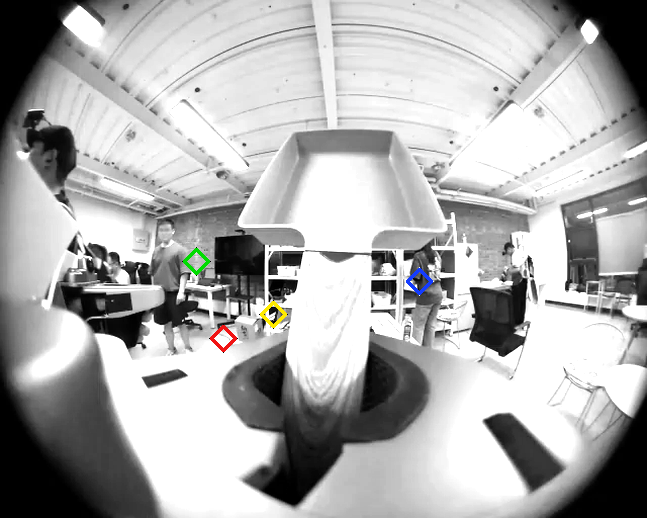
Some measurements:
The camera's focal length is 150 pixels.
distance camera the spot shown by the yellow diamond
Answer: 2.66 m
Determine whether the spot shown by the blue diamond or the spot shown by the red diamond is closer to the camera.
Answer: the spot shown by the blue diamond
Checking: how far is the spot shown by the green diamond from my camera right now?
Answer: 3.21 m
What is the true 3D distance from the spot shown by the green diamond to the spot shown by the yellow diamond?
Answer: 2.57 m
